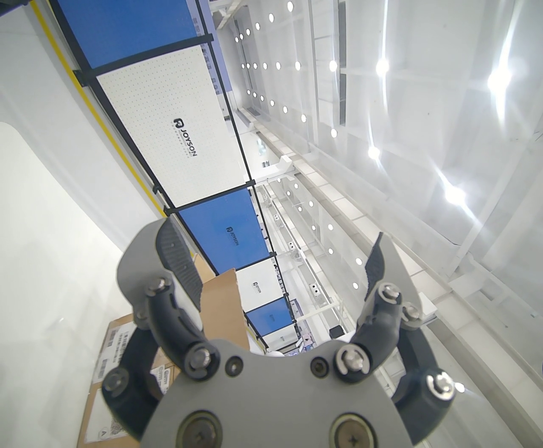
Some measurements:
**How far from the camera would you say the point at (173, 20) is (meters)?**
1.5

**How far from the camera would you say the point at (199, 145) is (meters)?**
2.2

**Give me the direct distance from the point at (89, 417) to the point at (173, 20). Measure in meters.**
2.4

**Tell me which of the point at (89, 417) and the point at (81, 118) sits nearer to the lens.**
point at (89, 417)

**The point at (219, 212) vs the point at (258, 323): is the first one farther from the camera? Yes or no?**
no

